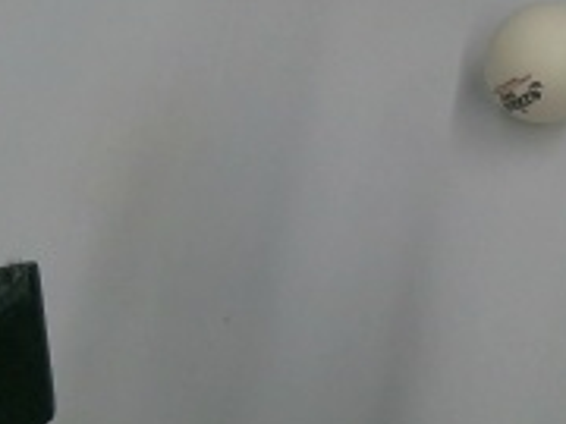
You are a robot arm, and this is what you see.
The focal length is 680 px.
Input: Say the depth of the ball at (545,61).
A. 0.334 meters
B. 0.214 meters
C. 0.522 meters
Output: B
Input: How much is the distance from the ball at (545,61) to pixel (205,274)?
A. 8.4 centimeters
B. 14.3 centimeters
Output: B
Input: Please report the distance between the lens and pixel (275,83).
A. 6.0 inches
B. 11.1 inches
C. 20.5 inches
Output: B
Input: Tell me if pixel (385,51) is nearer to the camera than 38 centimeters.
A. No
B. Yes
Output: B
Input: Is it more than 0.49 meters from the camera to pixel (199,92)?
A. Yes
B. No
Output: B
